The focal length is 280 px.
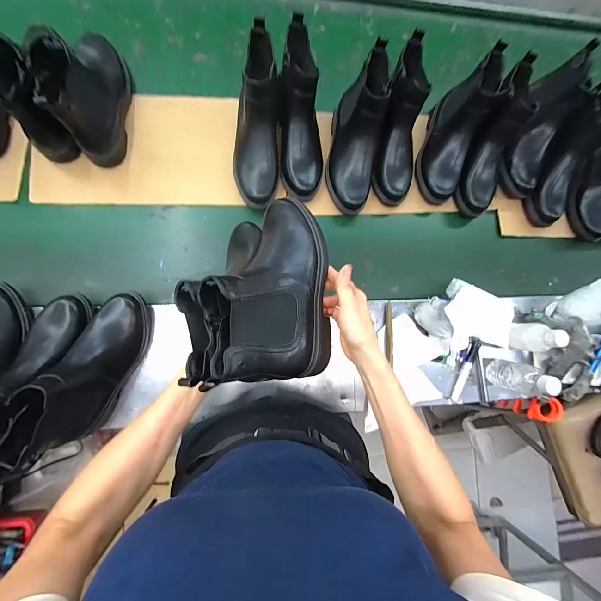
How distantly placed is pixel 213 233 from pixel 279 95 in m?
0.291

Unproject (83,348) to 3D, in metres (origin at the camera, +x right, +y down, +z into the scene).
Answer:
(-0.358, 0.079, 0.471)

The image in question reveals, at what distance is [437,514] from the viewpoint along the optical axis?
30.7cm

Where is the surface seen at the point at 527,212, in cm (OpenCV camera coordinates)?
(57.2, -22.1, 71.9)

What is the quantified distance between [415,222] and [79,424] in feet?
2.639

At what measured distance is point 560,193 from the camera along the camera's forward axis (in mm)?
680

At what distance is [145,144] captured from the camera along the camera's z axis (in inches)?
24.49

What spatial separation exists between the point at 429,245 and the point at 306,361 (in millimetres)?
520

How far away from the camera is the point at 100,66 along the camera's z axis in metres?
0.581

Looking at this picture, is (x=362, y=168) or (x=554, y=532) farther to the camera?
(x=554, y=532)

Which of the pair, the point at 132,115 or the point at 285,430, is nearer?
the point at 285,430

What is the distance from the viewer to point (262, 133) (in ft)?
1.873

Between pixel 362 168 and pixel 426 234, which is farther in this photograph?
pixel 426 234

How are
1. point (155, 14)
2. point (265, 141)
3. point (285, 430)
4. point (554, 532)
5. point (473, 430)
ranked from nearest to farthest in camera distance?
point (285, 430) → point (265, 141) → point (155, 14) → point (473, 430) → point (554, 532)

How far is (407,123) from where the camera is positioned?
59.7 centimetres

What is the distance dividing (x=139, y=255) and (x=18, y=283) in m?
0.227

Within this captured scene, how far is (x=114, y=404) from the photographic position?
0.540 m

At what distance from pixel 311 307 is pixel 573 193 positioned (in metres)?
0.829

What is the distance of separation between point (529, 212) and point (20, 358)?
1.107 m

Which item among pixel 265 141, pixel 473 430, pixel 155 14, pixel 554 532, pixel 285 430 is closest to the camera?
pixel 285 430

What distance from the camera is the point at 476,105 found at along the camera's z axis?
0.579 m

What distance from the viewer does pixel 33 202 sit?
0.584 meters

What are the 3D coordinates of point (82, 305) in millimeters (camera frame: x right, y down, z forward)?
(-396, 10, 516)
